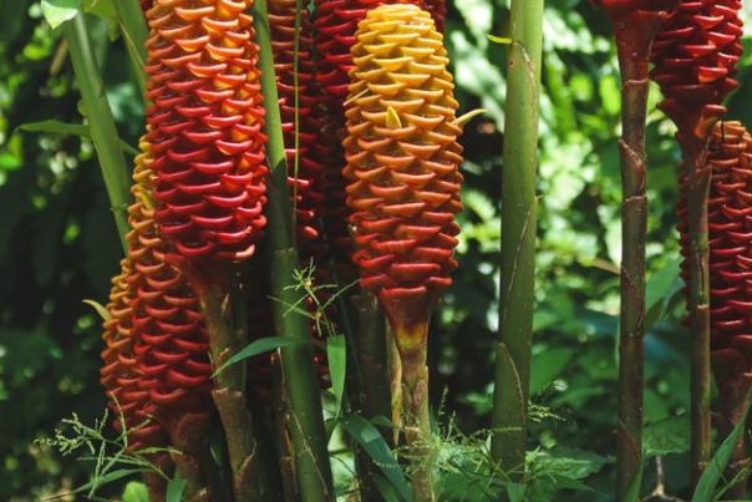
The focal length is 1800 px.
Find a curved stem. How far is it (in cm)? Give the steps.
Position in the image: (697, 313)
Opposite edges: (697, 151), (697, 482)
Size in pixels = 482 - 151 = 331 px
Real size ≈ 21.6 cm
Depth = focal length × real size / size in pixels = 1800 × 21.6 / 331 = 117.5 cm
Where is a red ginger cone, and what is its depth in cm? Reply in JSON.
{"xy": [206, 102], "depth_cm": 105.8}
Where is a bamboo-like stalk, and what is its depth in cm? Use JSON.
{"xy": [76, 23], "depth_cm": 123.5}
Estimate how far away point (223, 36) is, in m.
1.071
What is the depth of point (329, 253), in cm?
118.8
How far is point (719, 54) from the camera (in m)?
1.162
